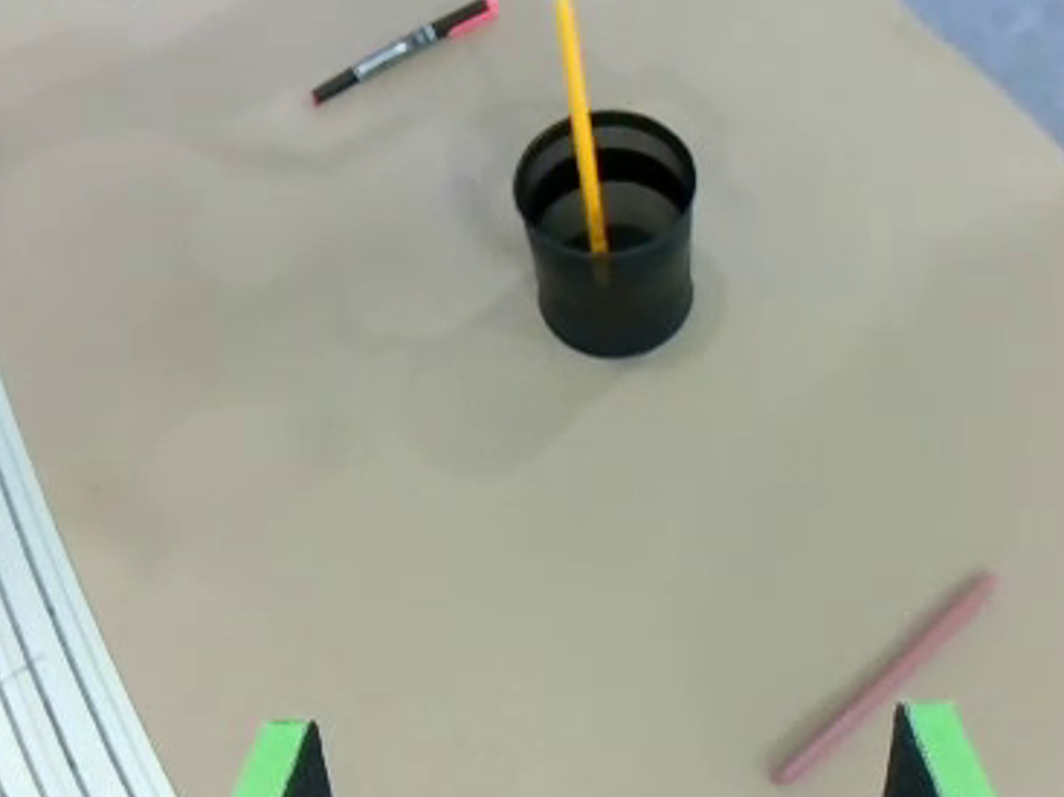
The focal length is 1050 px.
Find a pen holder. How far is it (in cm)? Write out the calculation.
Location: (607, 305)
Edges: (604, 111), (604, 355)
Size in the image = 355 - 111 = 244 px
Actual size ≈ 12.1 cm
Depth = focal length * actual size / size in the image = 1050 * 12.1 / 244 = 52.1 cm
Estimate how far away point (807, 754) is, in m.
0.446
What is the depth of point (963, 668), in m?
0.463
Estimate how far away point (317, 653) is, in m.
0.488
